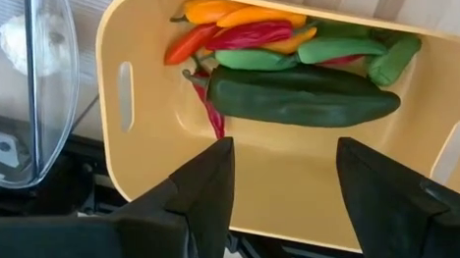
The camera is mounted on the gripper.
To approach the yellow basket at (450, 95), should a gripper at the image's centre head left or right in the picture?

right

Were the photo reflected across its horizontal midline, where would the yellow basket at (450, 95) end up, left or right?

right

